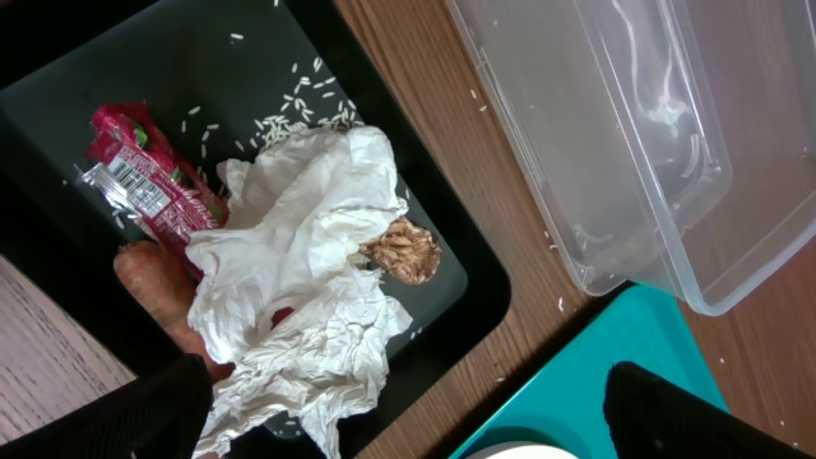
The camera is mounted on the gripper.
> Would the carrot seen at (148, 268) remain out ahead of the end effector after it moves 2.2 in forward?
yes
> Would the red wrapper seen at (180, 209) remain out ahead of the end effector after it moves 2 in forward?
yes
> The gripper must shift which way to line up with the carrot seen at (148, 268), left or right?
The carrot seen at (148, 268)? left.
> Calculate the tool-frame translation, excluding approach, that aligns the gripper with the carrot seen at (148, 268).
You'd move 5.0 in to the left and 1.3 in down.
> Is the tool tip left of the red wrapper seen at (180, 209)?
no
